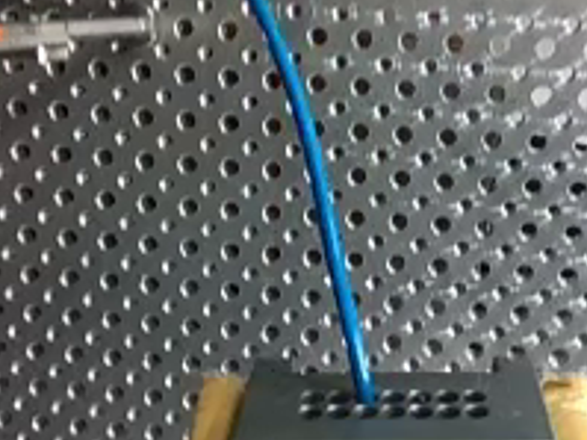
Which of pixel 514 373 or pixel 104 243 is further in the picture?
pixel 104 243

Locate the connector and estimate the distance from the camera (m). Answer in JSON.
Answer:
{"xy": [390, 429], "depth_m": 0.108}

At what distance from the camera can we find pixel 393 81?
0.395 metres

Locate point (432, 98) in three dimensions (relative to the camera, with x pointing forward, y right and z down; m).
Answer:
(0.393, 0.061, -0.054)

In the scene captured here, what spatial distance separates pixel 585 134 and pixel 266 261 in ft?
0.519

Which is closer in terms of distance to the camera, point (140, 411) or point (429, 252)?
point (429, 252)

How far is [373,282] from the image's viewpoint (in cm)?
42.1

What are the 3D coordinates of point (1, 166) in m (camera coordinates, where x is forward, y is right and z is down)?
(0.444, -0.138, -0.025)

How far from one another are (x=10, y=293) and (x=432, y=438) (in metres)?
0.387

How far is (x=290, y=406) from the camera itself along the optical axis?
115 mm

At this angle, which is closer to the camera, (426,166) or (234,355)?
(426,166)

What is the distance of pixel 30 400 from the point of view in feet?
1.541

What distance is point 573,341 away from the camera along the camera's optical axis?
40.5cm

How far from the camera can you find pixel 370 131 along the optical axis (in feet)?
1.319

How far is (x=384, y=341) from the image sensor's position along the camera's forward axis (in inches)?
16.71

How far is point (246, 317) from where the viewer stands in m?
0.436

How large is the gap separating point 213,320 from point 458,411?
33.4 cm

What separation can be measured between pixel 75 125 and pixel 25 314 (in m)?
0.101
